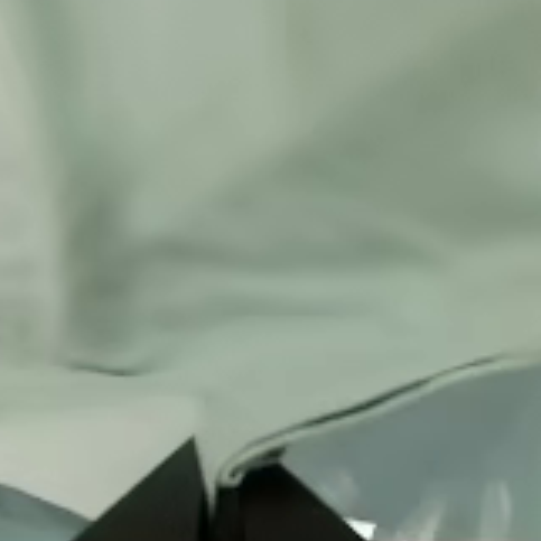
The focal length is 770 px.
From the lens, the spot at column 156, row 482 is about 15.7 centimeters away.
The image puts the spot at column 146, row 498 at a depth of 14.3 centimeters.
Relative to the camera, the spot at column 173, row 522 sits at a depth of 13.5 centimeters.
Measured from the camera, the spot at column 169, row 515 is 13.8 centimeters away.
The actual distance between the spot at column 156, row 482 and the spot at column 146, row 498 is close to 1.4 centimeters.
